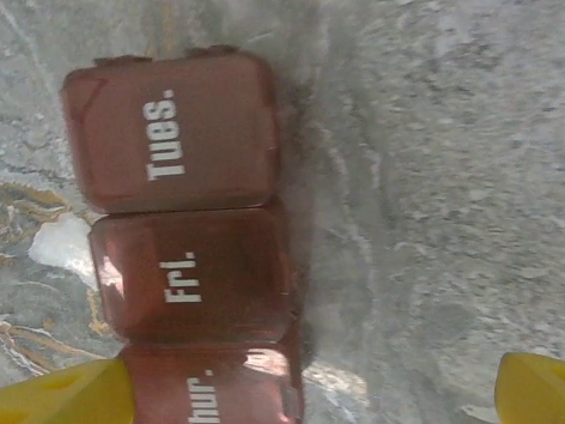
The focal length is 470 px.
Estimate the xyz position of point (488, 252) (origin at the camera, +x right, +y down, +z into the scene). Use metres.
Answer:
(0.048, 0.009, 0.106)

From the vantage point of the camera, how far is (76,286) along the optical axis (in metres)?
0.127

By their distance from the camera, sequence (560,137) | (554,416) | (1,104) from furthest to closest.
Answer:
(1,104) → (560,137) → (554,416)

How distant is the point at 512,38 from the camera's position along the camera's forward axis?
0.093m

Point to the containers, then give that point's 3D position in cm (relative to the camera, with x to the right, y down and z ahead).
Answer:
[182,273], at (-2.0, 1.2, 9.5)

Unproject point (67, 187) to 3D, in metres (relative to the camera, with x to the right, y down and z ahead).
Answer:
(-0.054, -0.006, 0.120)

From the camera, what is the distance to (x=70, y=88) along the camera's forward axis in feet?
0.297

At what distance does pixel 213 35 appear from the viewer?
0.341 ft

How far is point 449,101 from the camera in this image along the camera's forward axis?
0.099 m

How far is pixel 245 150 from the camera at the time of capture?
0.087 metres

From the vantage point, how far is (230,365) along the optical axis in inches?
3.89

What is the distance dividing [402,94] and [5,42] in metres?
0.094

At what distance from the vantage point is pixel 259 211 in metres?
0.088

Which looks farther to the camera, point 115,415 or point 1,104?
point 1,104

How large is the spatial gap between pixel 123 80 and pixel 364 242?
0.205 feet

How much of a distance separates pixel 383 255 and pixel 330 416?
1.86 inches

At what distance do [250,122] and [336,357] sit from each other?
6.6cm
